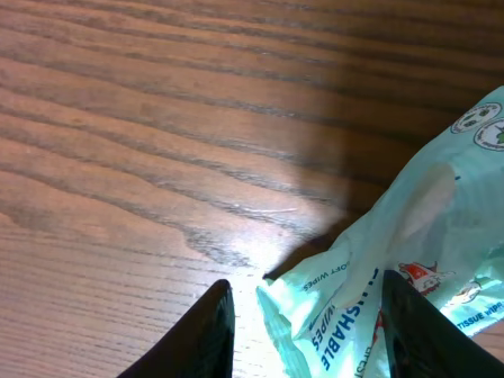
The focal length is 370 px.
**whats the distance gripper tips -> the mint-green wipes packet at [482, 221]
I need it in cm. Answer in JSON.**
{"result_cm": 5.3}

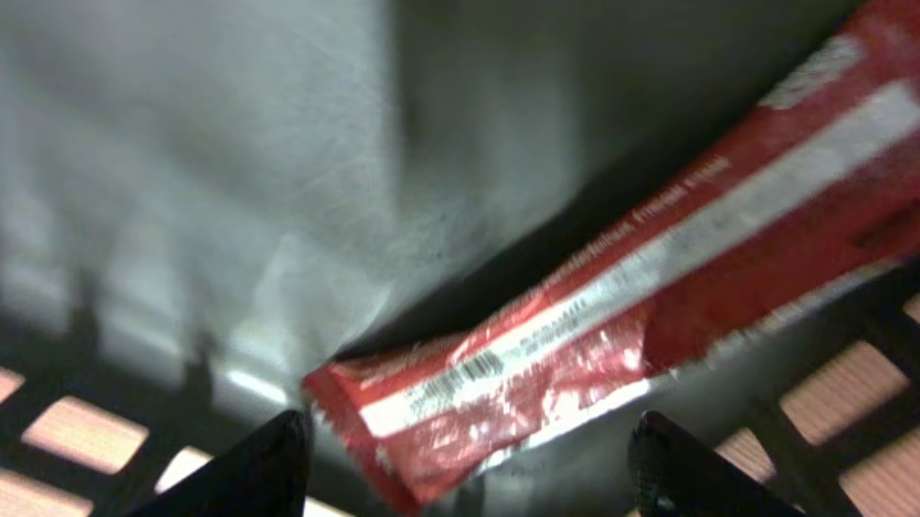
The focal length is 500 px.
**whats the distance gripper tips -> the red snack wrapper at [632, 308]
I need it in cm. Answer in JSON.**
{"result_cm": 4.6}

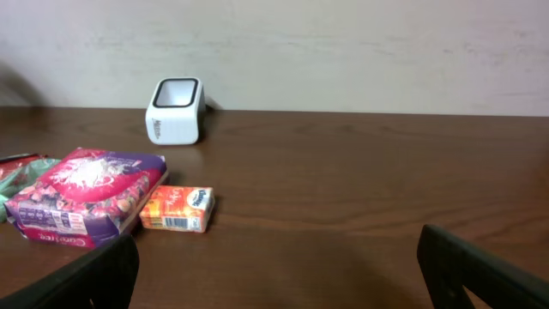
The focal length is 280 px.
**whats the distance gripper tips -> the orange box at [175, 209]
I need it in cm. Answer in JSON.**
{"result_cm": 23.3}

